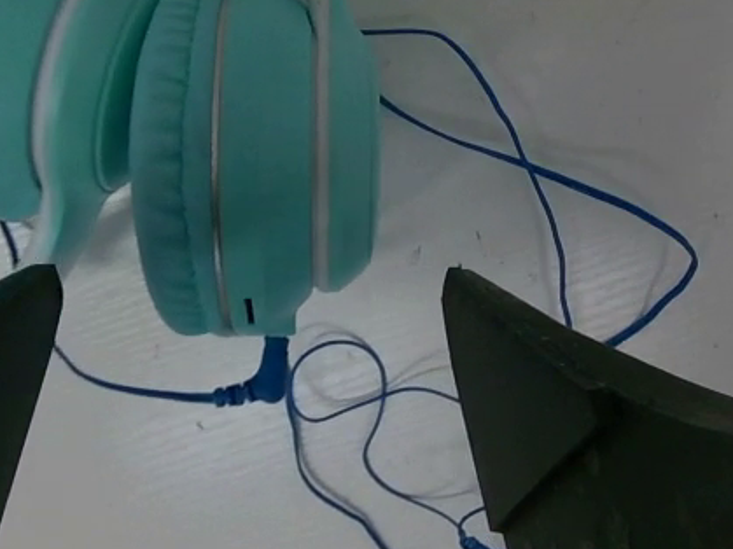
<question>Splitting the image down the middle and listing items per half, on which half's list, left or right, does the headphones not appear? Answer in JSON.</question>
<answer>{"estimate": "right"}</answer>
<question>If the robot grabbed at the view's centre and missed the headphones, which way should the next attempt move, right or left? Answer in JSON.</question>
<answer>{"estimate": "left"}</answer>
